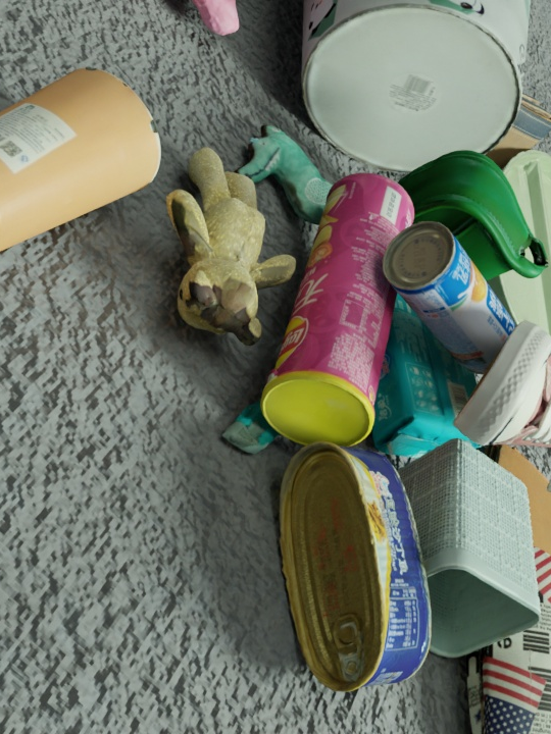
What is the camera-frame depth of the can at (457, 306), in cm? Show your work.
Edge pixels: (398, 234), (497, 354)
Physical size across the line of sight ≈ 11.1 cm
Size in the image = √((497 − 398)² + (354 − 234)²) = 156 px
Focal length ≈ 940 px
Distance = focal length × physical size / size in the image = 940 × 11.1 / 156 = 66.9 cm
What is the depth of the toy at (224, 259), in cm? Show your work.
Edge pixels: (211, 149), (211, 332)
Physical size across the line of sight ≈ 12.3 cm
Size in the image = 332 − 149 = 183 px
Distance = focal length × physical size / size in the image = 940 × 12.3 / 183 = 63.2 cm
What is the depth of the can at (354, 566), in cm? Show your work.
Edge pixels: (329, 443), (373, 684)
Physical size across the line of sight ≈ 14.9 cm
Size in the image = √((373 − 329)² + (684 − 443)²) = 245 px
Distance = focal length × physical size / size in the image = 940 × 14.9 / 245 = 57.2 cm
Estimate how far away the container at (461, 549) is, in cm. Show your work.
Edge pixels: (452, 439), (488, 646)
Physical size across the line of sight ≈ 14.3 cm
Size in the image = √((488 − 452)² + (646 − 439)²) = 210 px
Distance = focal length × physical size / size in the image = 940 × 14.3 / 210 = 64.0 cm
